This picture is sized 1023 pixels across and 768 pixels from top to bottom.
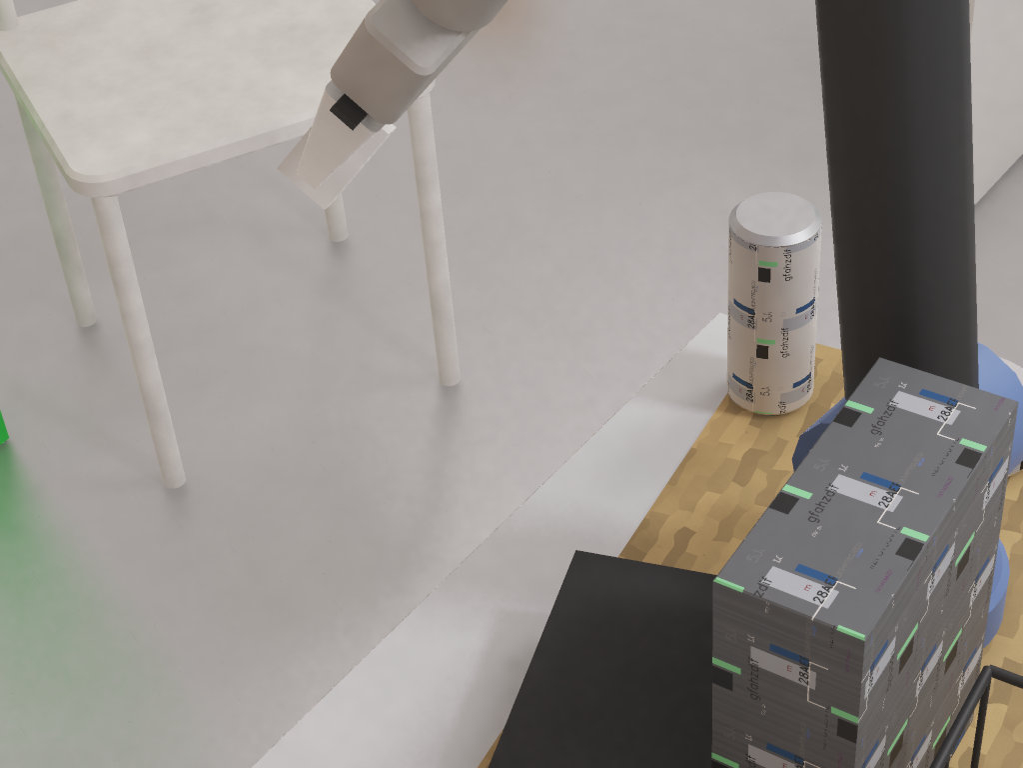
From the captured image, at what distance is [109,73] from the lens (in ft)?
7.095

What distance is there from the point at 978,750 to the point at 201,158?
4.555 ft

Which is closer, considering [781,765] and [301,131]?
[781,765]

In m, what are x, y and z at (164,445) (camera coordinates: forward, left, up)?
(2.240, 0.421, -0.075)

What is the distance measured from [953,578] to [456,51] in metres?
0.410

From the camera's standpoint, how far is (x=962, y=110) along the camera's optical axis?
0.805 metres

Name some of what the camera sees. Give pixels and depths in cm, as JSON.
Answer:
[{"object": "can", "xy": [772, 302], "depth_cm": 106.8}]

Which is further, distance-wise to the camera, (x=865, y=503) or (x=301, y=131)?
(x=301, y=131)

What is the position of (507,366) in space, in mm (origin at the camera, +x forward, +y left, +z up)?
(2426, 6, 23)

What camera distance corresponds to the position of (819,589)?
724mm

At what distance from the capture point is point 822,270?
8.337 feet

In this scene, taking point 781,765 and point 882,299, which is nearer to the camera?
point 781,765

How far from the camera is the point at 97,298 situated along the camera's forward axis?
260.3 cm

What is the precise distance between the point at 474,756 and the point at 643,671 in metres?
0.103

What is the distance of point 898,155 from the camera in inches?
31.70

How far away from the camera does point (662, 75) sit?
9.738 feet

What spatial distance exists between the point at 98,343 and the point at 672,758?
1787 millimetres

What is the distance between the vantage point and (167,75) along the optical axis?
2150 millimetres
